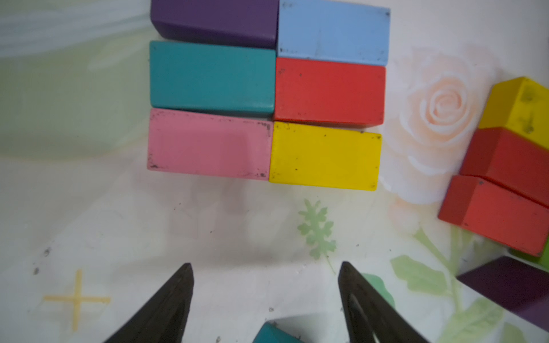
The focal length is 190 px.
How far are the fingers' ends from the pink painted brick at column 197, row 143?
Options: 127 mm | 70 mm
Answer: 70 mm
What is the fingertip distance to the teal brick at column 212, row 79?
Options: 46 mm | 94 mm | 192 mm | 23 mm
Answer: 94 mm
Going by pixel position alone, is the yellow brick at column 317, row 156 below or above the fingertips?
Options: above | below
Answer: above
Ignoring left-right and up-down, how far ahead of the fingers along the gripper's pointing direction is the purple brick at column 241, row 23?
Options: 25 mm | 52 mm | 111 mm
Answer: 52 mm
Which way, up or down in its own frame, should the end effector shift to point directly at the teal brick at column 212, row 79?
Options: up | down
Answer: up
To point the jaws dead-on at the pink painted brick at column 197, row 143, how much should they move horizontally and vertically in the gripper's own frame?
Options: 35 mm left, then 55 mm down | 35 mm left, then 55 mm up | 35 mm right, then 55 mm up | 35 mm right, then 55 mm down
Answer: 35 mm left, then 55 mm up
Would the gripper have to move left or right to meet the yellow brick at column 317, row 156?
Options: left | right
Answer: right
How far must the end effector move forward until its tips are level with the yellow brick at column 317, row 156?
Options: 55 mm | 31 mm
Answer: 31 mm
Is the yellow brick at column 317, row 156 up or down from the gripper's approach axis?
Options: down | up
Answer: up
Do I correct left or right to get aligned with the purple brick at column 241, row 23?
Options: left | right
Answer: left
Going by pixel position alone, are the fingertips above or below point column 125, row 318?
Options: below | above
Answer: above
